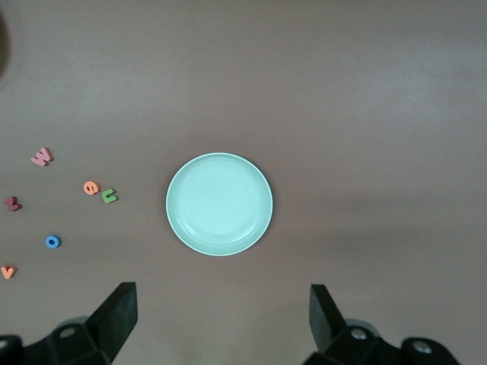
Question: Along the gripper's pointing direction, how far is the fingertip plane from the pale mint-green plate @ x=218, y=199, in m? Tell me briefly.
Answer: The approach depth from the fingertips to the pale mint-green plate @ x=218, y=199 is about 0.404 m.

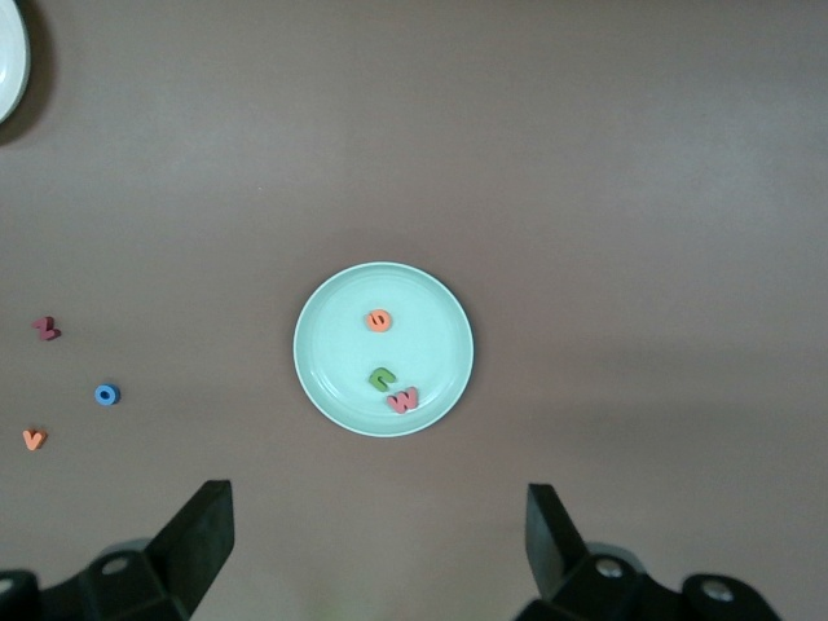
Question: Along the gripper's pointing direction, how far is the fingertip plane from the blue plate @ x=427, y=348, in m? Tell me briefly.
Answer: The approach depth from the fingertips to the blue plate @ x=427, y=348 is about 0.404 m.

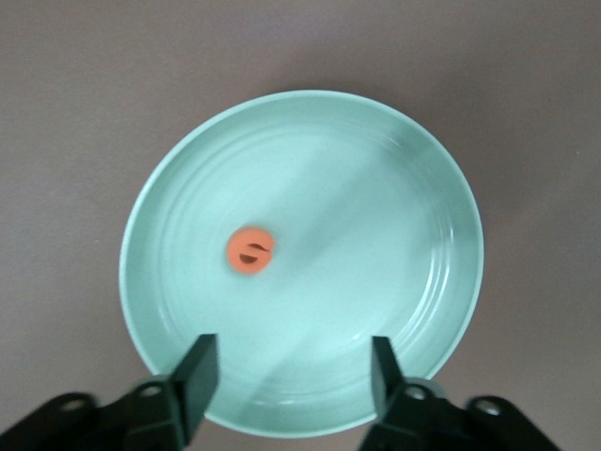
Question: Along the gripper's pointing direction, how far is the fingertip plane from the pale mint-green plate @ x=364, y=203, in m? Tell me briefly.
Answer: The approach depth from the fingertips to the pale mint-green plate @ x=364, y=203 is about 0.067 m.

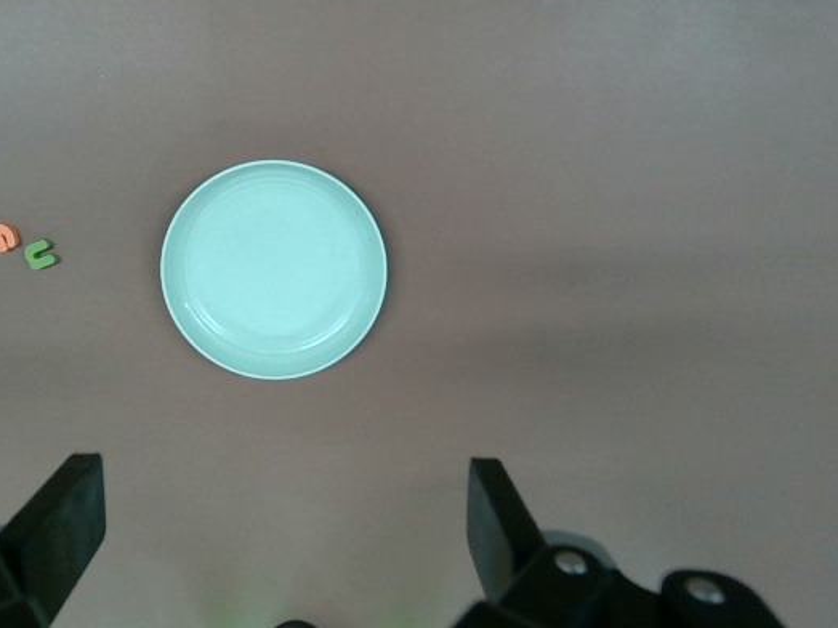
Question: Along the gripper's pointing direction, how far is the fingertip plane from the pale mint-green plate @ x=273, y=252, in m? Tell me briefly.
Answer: The approach depth from the fingertips to the pale mint-green plate @ x=273, y=252 is about 0.401 m.

